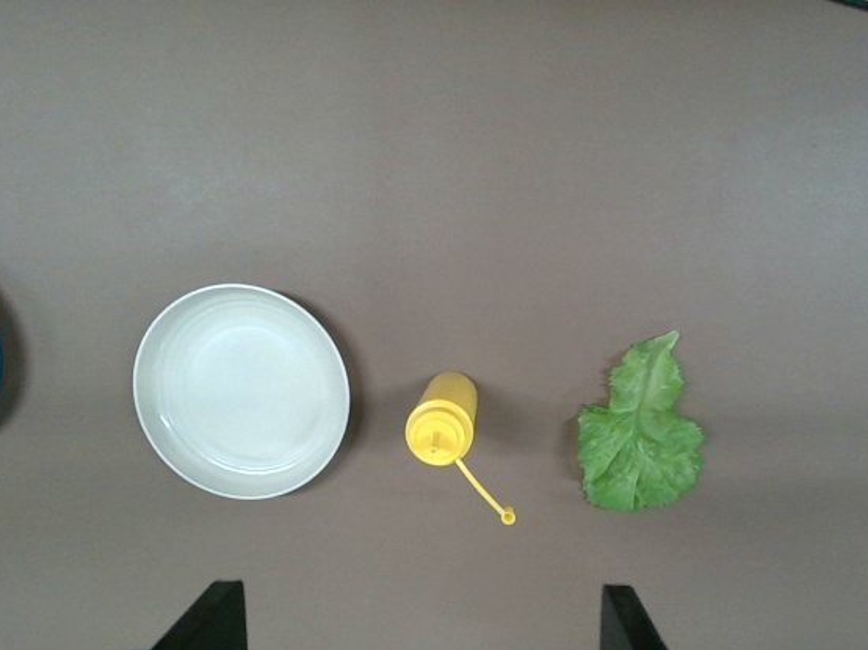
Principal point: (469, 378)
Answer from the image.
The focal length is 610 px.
camera frame (x right, y down, z forward): where is the leaf relative to the fingertip point, in centimeters?

(16.3, 0.8, 38.2)

what's the x/y/z offset of the yellow squeeze bottle from the fingertips in centimeters? camera axes: x right, y down, z forward

(-0.7, -3.2, 24.9)

